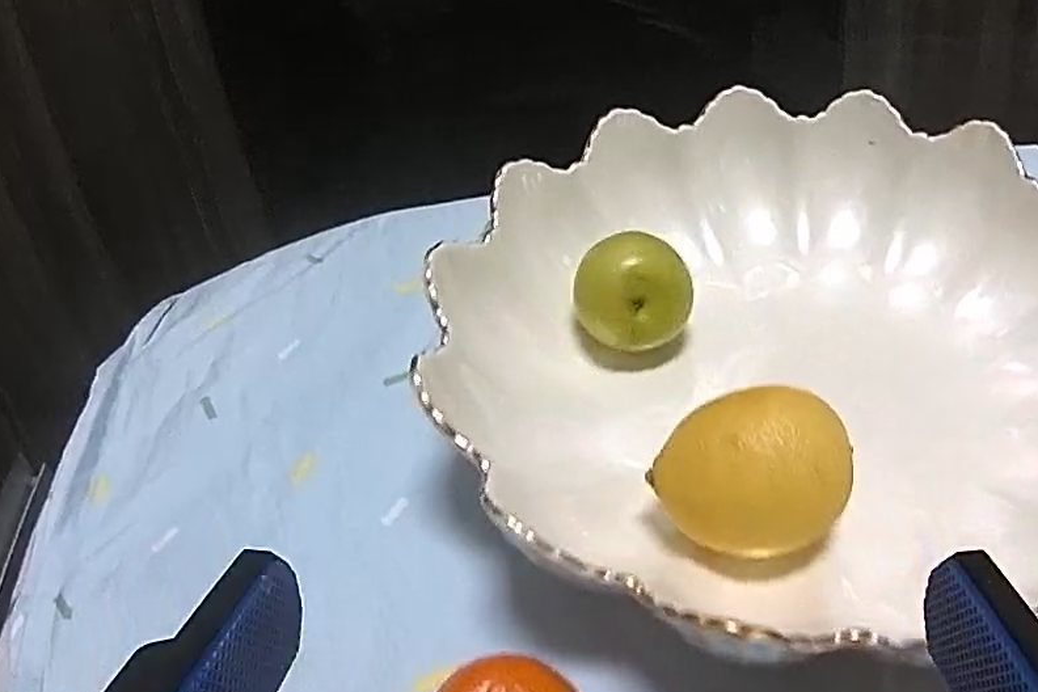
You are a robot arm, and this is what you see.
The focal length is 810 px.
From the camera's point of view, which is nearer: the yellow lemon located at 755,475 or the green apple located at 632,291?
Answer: yellow lemon
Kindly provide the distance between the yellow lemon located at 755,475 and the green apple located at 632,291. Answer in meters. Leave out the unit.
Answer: 0.107
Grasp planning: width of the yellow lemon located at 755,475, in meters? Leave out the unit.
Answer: 0.059
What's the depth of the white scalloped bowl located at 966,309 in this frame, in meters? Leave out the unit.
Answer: 0.338
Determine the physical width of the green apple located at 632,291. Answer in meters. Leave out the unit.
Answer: 0.047
